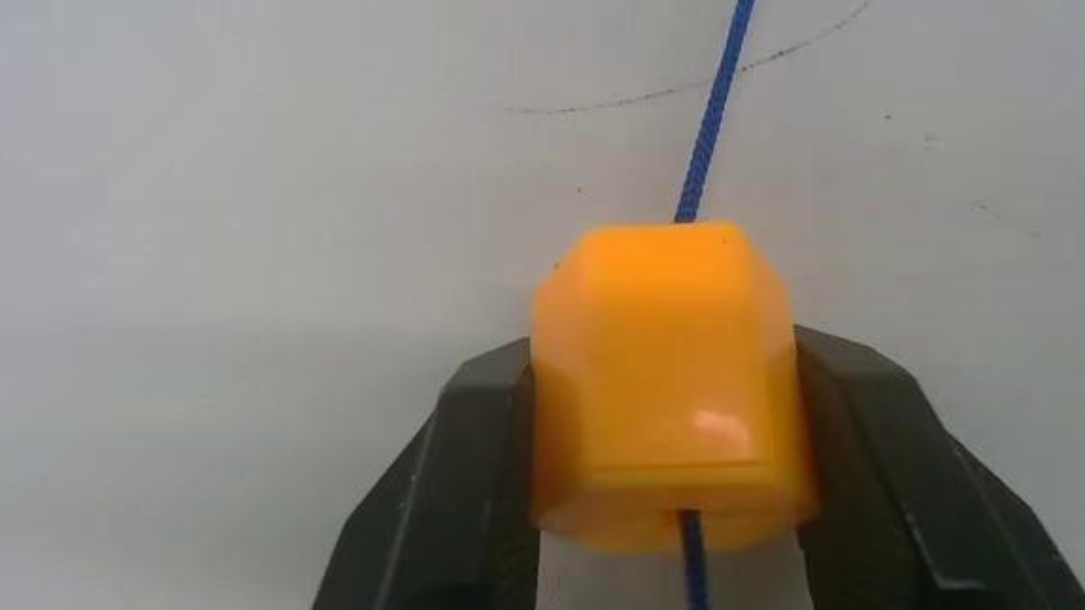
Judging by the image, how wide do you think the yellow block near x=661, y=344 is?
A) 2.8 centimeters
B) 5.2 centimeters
A)
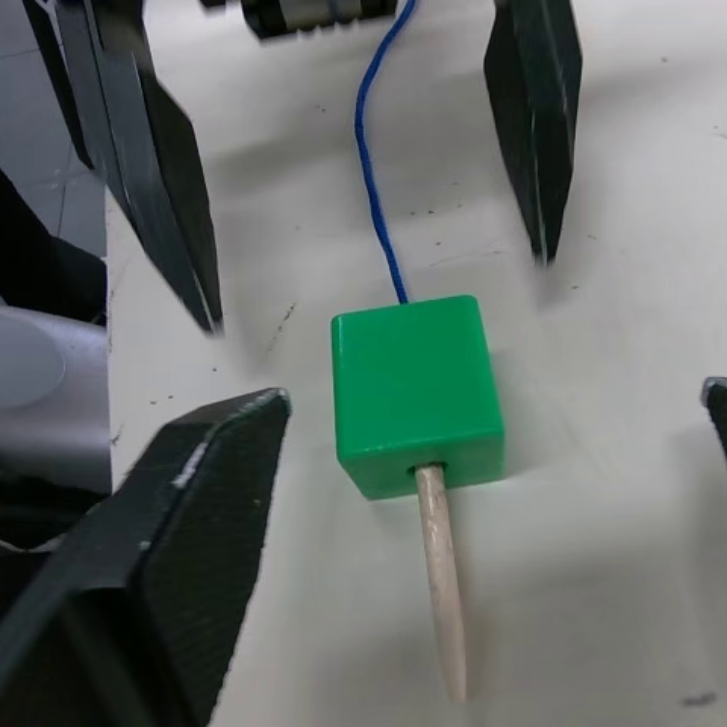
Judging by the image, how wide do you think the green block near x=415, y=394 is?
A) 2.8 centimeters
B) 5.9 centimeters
A)
